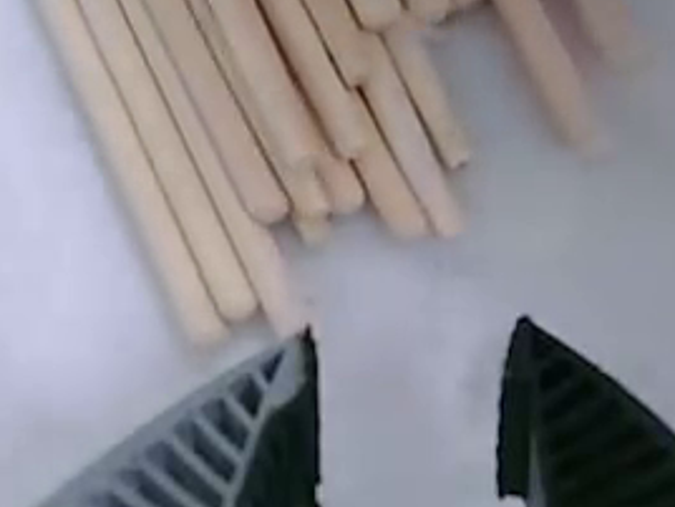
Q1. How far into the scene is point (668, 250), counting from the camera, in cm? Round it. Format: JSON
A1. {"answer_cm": 14}

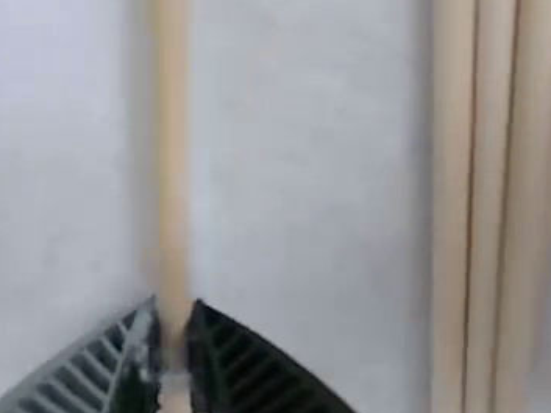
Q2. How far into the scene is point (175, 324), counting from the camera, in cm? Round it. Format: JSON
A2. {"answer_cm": 14}

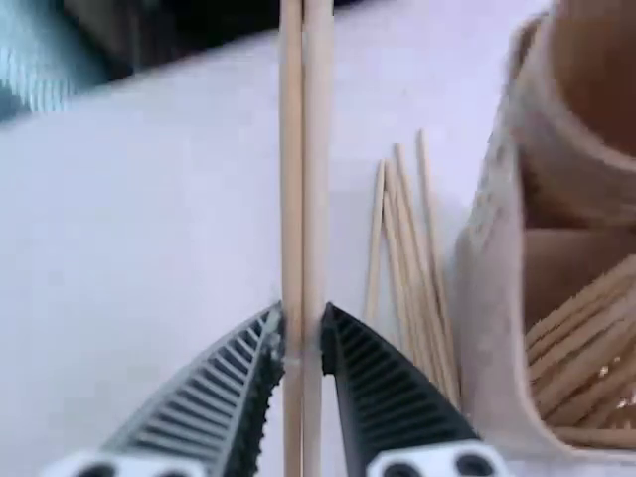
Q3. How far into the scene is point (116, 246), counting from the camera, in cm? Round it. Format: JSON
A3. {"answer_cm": 33}

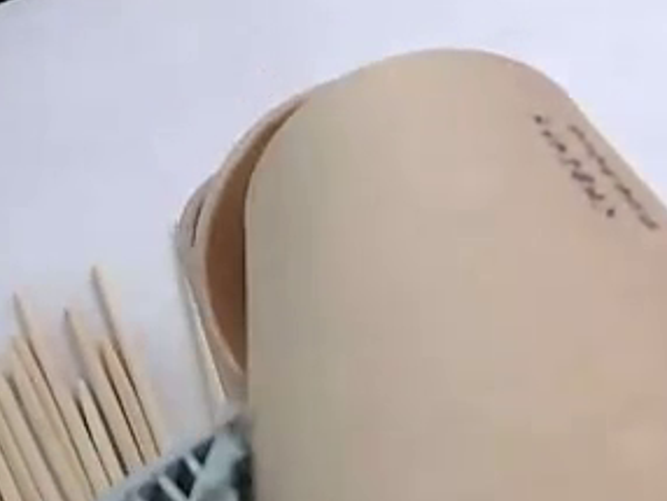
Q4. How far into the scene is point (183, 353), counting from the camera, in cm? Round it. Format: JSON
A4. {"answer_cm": 37}

